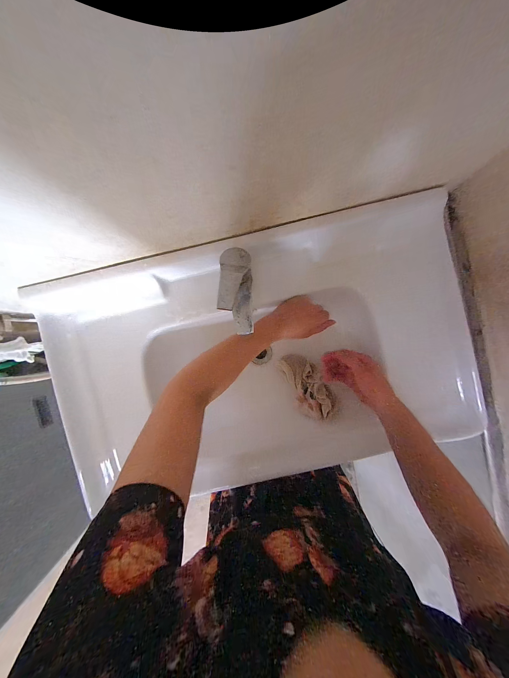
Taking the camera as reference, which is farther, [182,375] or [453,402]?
[453,402]

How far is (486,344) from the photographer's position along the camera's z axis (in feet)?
1.400

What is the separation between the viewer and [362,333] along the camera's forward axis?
485 millimetres

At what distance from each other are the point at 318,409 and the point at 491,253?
429 mm

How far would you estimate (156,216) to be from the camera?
0.944ft

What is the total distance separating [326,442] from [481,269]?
0.467 meters

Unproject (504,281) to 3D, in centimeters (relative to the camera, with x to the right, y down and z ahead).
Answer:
(43.4, -9.9, 38.2)

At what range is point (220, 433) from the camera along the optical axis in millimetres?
507

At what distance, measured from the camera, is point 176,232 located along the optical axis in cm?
34.1

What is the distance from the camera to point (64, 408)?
42.3cm

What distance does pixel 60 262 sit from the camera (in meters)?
0.341

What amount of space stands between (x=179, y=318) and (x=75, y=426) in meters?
0.287

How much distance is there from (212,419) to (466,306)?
0.587 metres

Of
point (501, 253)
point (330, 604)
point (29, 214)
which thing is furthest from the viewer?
point (501, 253)

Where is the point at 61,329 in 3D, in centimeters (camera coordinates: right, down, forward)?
(-37.8, -1.8, 43.1)

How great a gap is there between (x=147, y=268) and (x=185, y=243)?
0.087m

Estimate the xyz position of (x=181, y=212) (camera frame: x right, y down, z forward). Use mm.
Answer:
(-98, -169, 293)

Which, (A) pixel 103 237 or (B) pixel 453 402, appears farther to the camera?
(B) pixel 453 402

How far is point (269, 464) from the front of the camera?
0.515m

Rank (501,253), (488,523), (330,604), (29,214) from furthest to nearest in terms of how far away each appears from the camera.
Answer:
1. (501,253)
2. (488,523)
3. (29,214)
4. (330,604)

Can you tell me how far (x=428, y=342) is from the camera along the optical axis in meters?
0.455

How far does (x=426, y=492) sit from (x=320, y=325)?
313mm

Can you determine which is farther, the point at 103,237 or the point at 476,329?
the point at 476,329
